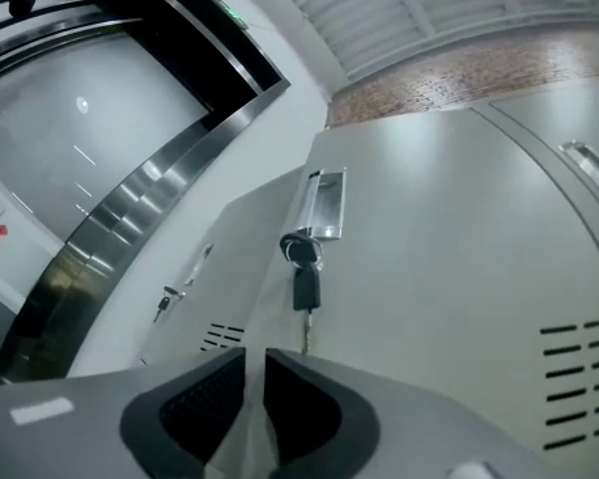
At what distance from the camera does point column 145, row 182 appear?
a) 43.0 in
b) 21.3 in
b
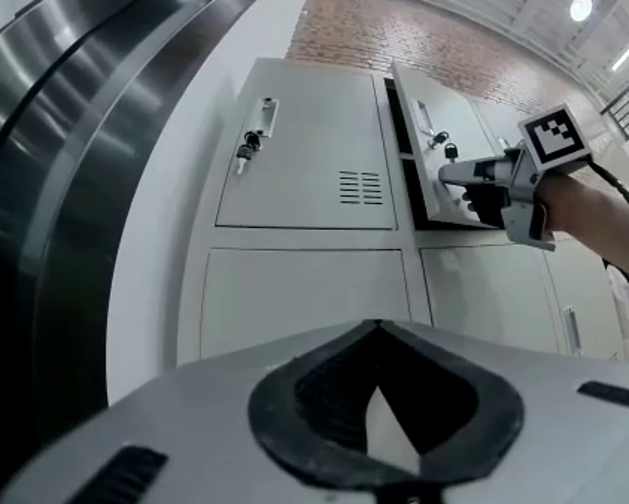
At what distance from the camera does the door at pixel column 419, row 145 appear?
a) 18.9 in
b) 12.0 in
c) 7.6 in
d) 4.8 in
b
